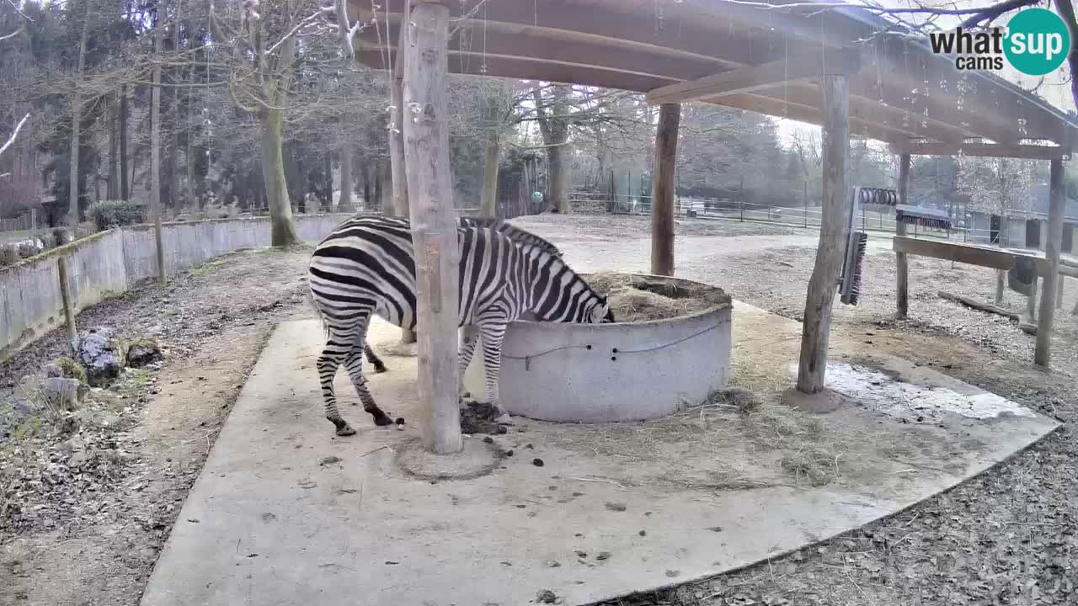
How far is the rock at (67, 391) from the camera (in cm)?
578.9
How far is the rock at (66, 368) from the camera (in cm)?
630.1
